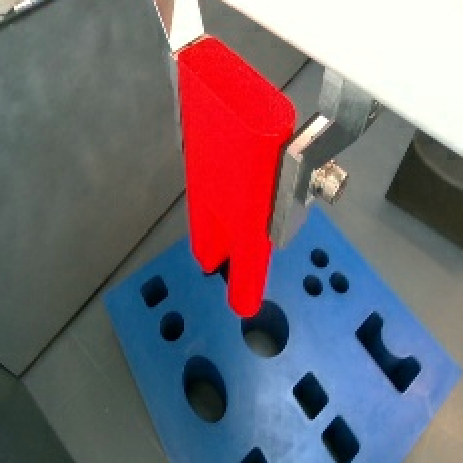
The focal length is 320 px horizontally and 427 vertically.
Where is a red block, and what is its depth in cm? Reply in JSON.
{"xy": [235, 123], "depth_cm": 11.2}
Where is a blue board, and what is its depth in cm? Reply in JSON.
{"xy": [337, 381], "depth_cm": 25.9}
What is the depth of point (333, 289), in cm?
32.3
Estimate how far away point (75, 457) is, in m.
0.277
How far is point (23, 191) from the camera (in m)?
0.307
